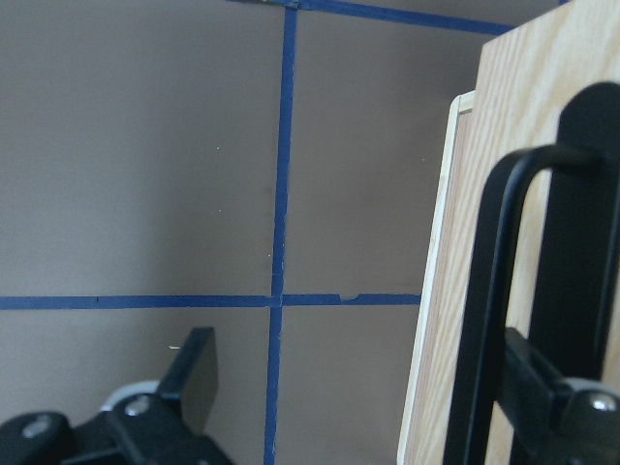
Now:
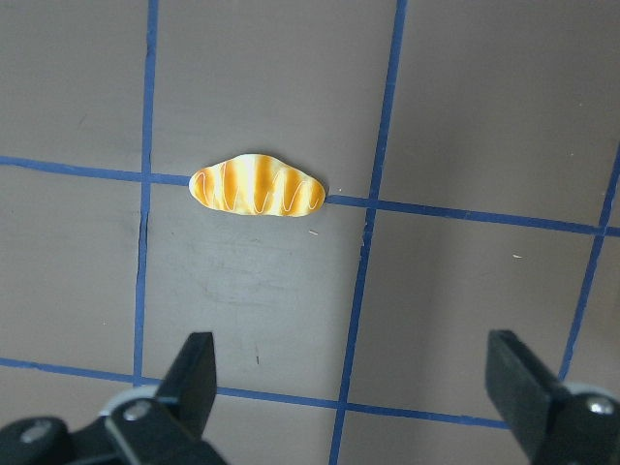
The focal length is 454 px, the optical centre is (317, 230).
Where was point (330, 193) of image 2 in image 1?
out of view
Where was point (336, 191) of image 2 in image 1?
out of view
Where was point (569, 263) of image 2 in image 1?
[245, 347]
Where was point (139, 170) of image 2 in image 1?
out of view
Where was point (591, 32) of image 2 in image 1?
[212, 59]
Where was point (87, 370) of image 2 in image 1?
out of view
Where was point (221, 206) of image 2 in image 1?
out of view
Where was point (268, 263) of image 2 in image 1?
out of view
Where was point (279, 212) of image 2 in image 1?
out of view
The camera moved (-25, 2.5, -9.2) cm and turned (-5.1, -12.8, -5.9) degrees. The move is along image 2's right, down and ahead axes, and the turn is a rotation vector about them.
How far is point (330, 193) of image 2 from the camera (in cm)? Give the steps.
Same point in image 1: out of view, so can't triangulate
Depth ≈ 47.5 cm
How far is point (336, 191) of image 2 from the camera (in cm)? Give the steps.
Same point in image 1: out of view, so can't triangulate
Depth ≈ 47.4 cm
